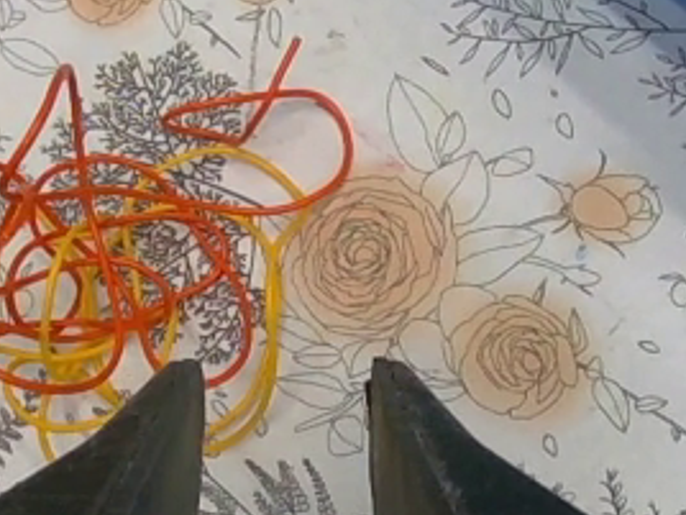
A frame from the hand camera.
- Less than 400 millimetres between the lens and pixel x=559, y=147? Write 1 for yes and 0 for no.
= 1
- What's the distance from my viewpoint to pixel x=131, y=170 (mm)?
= 255
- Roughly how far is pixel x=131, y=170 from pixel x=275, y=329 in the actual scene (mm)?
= 57
